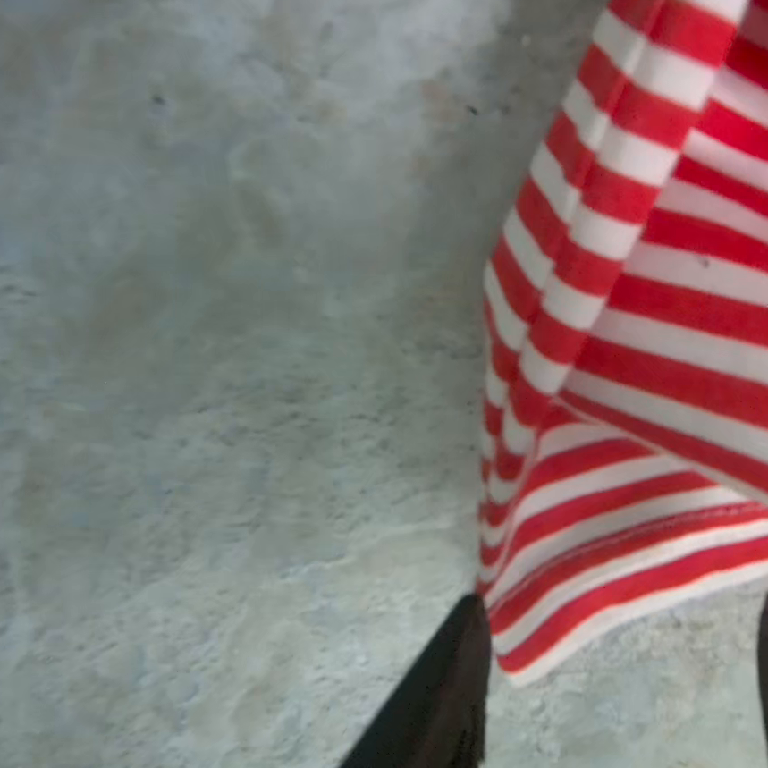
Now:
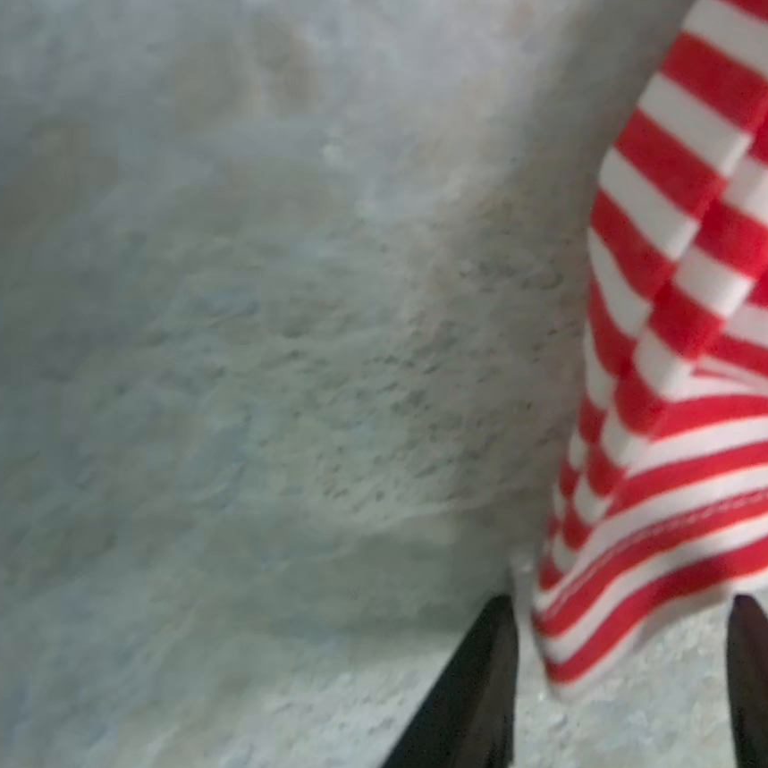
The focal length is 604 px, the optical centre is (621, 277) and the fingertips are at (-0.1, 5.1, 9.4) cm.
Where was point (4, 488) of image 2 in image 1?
[118, 512]
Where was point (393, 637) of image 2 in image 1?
[393, 628]
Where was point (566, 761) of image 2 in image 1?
[549, 741]
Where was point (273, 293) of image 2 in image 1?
[273, 373]
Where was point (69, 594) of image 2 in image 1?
[165, 586]
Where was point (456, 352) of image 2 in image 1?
[409, 409]
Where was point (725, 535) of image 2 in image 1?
[639, 553]
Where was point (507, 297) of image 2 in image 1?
[442, 365]
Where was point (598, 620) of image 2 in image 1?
[534, 622]
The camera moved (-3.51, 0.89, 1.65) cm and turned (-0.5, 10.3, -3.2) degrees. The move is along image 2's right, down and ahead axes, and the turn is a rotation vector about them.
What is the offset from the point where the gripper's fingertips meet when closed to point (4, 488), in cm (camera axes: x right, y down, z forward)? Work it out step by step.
In image 1: (118, 512)
Lens distortion: small
Without the rotation = (118, 512) rotated by (0.5, -10.3, 3.2) degrees = (-115, 515)
Disparity in x = -115 − 4 = -119 px
Pixels from centre = -115 − 621 = -736 px
Depth = (focal length × move right − pixels from centre × move ahead) / disparity = (604 × (-3.51) − (-736) × 1.65) / (-119) = (-2120.04 − (-1214.4)) / (-119) = -905.64 / (-119) = 7.6 cm
Right of the camera ≈ -7.8 cm
Down from the camera ≈ 2.5 cm
From the fingertips = (right, down, depth) − fingertips = (-7.8, 2.5, 7.6) − (-0.1, 5.1, 9.4) = (-7.7, -2.6, -1.8) cm
Between the fingers? no
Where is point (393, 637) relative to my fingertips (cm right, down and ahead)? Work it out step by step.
In image 1: (393, 628)
Lens distortion: small
Without the rotation = (393, 628) rotated by (0.5, -10.3, 3.2) degrees = (238, 636)
Disparity in x = 238 − 393 = -155 px
Pixels from centre = 238 − 621 = -383 px
Depth = (focal length × move right − pixels from centre × move ahead) / disparity = (604 × (-3.51) − (-383) × 1.65) / (-155) = (-2120.04 − (-631.95)) / (-155) = -1488.09 / (-155) = 9.6 cm
Right of the camera ≈ -3.6 cm
Down from the camera ≈ 5.4 cm
From the fingertips = (right, down, depth) − fingertips = (-3.6, 5.4, 9.6) − (-0.1, 5.1, 9.4) = (-3.5, 0.3, 0.2) cm
Between the fingers? maybe
